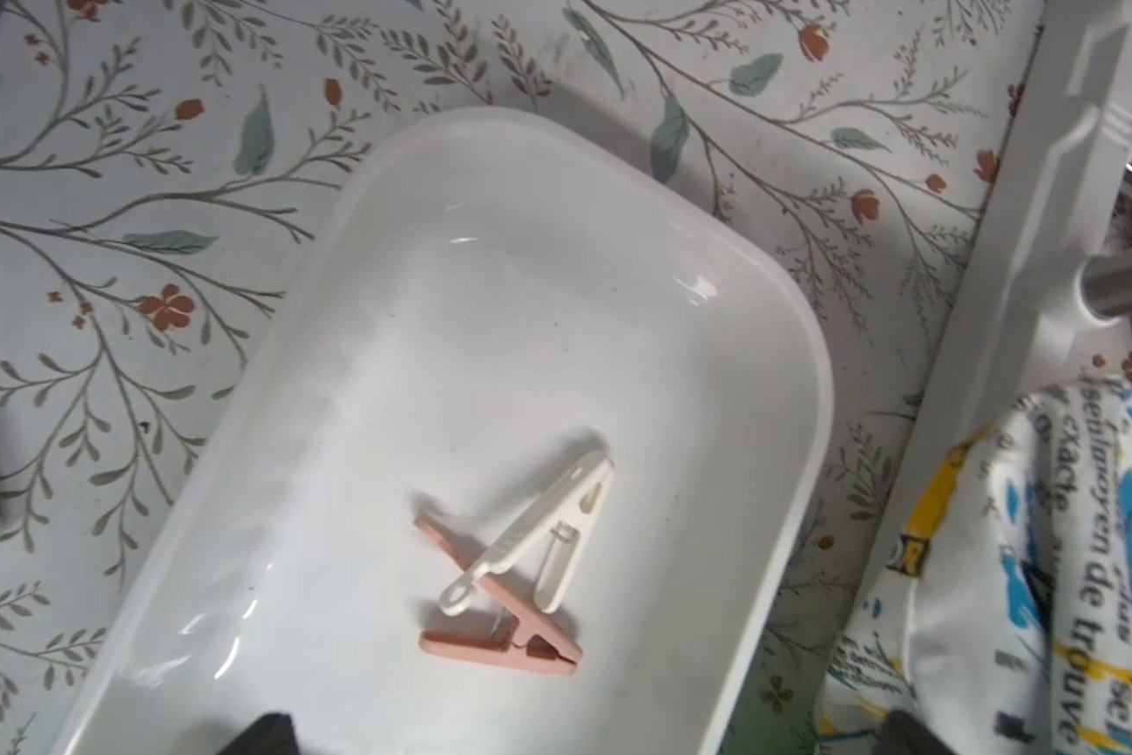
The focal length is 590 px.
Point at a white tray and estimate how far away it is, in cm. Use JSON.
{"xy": [788, 323], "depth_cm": 19.3}
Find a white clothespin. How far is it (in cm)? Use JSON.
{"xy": [532, 523], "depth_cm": 21.2}
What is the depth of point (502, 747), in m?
0.22
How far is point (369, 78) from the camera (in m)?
0.23
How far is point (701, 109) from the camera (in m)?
0.26
